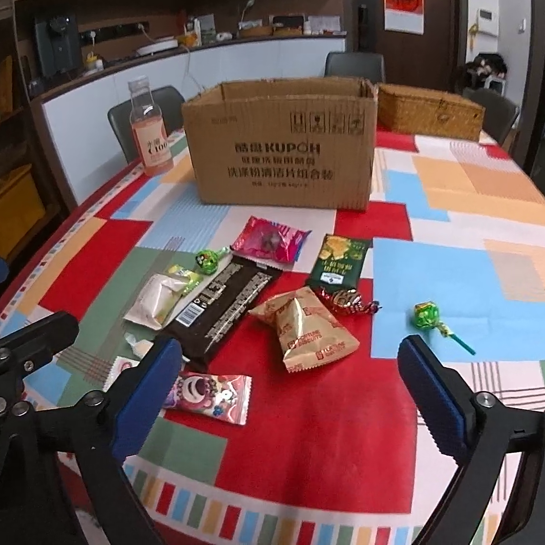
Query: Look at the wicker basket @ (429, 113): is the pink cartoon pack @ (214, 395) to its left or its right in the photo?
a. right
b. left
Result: b. left
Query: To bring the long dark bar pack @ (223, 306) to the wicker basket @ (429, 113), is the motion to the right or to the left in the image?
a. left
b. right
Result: b. right
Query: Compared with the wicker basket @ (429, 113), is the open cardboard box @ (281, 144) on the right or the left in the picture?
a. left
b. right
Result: a. left
